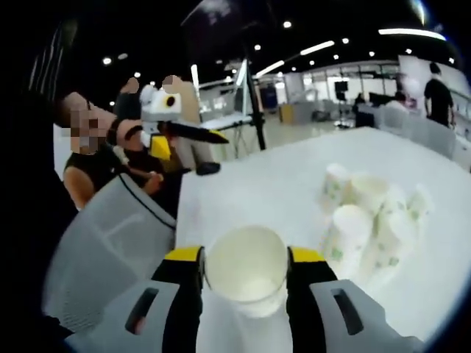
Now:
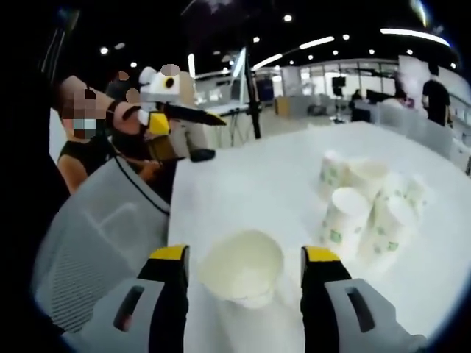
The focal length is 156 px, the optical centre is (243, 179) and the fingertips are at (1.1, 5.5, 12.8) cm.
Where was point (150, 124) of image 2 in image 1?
[151, 147]
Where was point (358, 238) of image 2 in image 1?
[359, 255]
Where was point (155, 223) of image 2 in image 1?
[161, 236]
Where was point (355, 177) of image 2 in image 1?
[358, 192]
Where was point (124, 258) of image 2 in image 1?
[130, 268]
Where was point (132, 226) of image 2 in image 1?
[138, 237]
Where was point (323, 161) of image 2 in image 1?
[326, 175]
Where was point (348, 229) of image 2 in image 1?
[348, 249]
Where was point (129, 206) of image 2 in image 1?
[135, 218]
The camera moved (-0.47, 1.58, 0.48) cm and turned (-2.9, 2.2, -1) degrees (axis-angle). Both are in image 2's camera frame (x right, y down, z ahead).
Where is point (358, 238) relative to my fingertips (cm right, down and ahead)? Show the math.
Same point in image 1: (359, 255)
Lens distortion: too large to triangulate
Estimated depth ≈ 14.3 cm
Right of the camera ≈ 14.1 cm
Down from the camera ≈ 7.3 cm
From the fingertips = (right, down, depth) − fingertips = (14.1, 7.3, 14.3) − (1.1, 5.5, 12.8) = (13.0, 1.8, 1.5) cm
Between the fingers? no
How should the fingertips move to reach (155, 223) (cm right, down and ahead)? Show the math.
Same point in image 1: (161, 236)
Lens distortion: too large to triangulate
Estimated depth ≈ 26.8 cm
Right of the camera ≈ -17.6 cm
Down from the camera ≈ 8.8 cm
From the fingertips = (right, down, depth) − fingertips = (-17.6, 8.8, 26.8) − (1.1, 5.5, 12.8) = (-18.7, 3.3, 14.0) cm
Between the fingers? no
